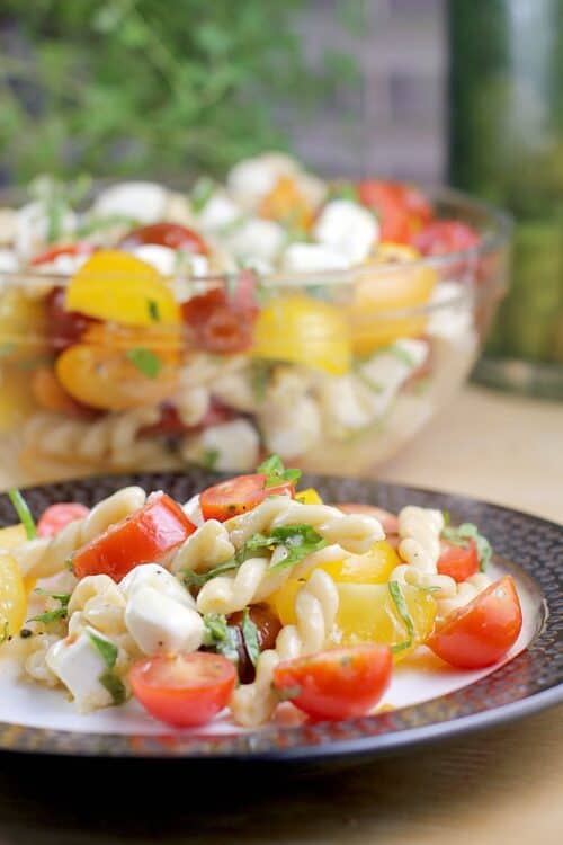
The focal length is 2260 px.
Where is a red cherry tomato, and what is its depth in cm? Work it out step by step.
Pixel: (135, 540)
Endpoints: (74, 572), (185, 514)
Size in pixels = √((185 - 74)² + (572 - 514)²) = 125 px
Physical size ≈ 3.2 cm
Distance = focal length · physical size / size in pixels = 2260 · 3.2 / 125 = 57.9 cm
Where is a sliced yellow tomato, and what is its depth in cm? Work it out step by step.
Pixel: (115, 376)
Endpoints: (55, 370), (177, 382)
Size in pixels = √((177 - 55)² + (382 - 370)²) = 123 px
Physical size ≈ 4.0 cm
Distance = focal length · physical size / size in pixels = 2260 · 4.0 / 123 = 73.5 cm
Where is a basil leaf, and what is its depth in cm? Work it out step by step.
Pixel: (250, 637)
Endpoints: (246, 607), (255, 665)
Size in pixels = √((255 - 246)² + (665 - 607)²) = 59 px
Physical size ≈ 1.4 cm
Distance = focal length · physical size / size in pixels = 2260 · 1.4 / 59 = 53.6 cm
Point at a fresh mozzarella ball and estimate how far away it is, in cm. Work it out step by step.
Pixel: (80, 668)
Endpoints: (68, 637), (96, 708)
Size in pixels = √((96 - 68)² + (708 - 637)²) = 76 px
Physical size ≈ 1.8 cm
Distance = focal length · physical size / size in pixels = 2260 · 1.8 / 76 = 53.5 cm
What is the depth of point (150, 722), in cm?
54.0
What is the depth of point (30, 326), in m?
0.762
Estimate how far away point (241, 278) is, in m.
0.734
